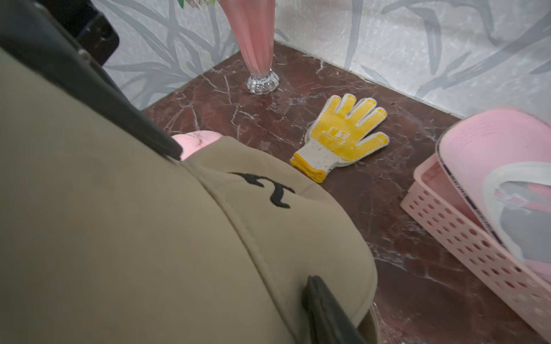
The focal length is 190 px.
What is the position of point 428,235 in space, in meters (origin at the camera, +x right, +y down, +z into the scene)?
(0.245, 0.090, 0.298)

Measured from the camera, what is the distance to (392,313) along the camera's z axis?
0.846ft

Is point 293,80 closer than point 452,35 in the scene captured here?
No

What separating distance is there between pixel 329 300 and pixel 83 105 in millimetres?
109

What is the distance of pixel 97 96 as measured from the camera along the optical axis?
0.218ft

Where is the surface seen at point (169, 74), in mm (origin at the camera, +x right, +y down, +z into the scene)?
(-335, -309, 647)

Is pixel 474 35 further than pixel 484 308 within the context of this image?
Yes

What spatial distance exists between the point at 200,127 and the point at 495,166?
0.559 metres

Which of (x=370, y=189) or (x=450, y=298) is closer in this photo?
(x=450, y=298)

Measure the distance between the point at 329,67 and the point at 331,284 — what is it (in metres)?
0.588

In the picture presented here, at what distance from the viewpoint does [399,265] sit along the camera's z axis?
284 millimetres

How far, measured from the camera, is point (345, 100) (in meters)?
0.458

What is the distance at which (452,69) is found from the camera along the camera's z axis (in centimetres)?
39.5

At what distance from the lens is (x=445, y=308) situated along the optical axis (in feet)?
0.828

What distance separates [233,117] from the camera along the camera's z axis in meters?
0.509

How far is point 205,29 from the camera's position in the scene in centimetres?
64.5

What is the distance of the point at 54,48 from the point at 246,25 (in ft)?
1.394

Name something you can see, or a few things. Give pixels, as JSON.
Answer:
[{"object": "beige cap", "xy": [178, 253]}]
